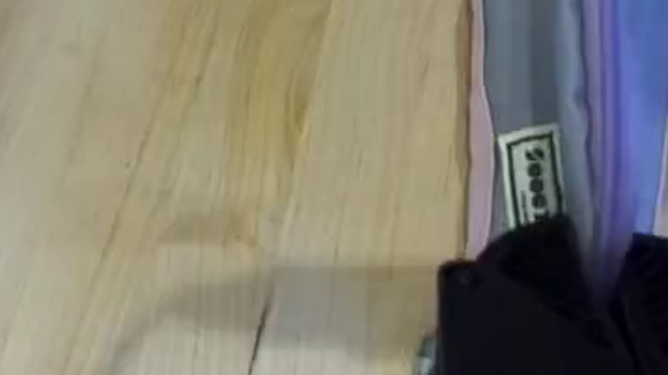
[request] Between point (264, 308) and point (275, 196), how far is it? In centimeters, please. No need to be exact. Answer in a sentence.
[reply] Taking depth into account, point (275, 196) and point (264, 308) are 4 cm apart.
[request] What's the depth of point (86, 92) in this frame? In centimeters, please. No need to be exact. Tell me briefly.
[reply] The camera depth at point (86, 92) is 30 cm.
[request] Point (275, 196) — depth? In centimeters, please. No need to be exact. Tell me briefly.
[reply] Point (275, 196) lies at roughly 28 cm from the camera.
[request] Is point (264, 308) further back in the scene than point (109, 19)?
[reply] no
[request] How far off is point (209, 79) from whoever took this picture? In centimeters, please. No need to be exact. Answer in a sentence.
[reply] In this image, the depth of point (209, 79) is roughly 29 cm.
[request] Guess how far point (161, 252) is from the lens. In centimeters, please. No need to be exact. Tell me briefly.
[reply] In camera coordinates, point (161, 252) has a depth of 27 cm.
